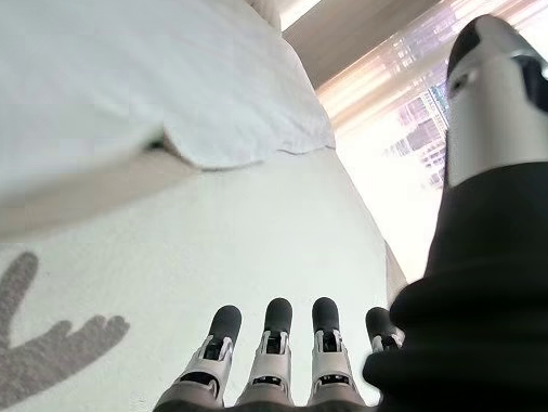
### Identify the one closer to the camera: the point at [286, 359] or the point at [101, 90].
point at [286, 359]

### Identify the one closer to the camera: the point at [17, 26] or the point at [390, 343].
point at [390, 343]

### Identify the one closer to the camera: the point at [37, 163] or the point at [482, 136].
point at [482, 136]

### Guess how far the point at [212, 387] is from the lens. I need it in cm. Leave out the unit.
10.8

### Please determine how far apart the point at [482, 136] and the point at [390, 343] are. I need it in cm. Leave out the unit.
8.3

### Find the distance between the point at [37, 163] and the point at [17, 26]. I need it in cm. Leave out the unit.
13.2

